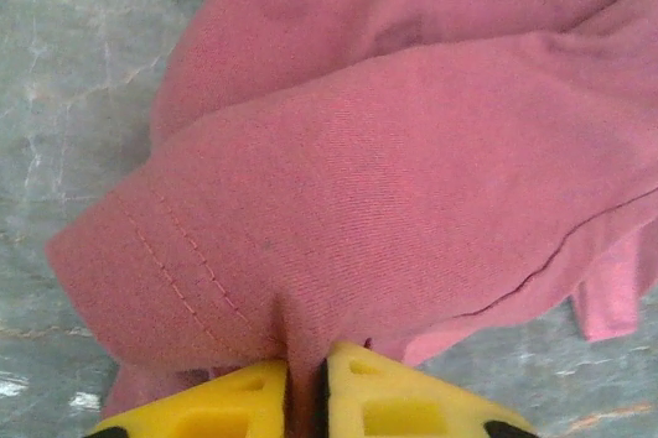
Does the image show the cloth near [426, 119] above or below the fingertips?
above
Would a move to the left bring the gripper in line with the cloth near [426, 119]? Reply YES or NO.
NO
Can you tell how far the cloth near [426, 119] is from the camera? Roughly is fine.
15 centimetres
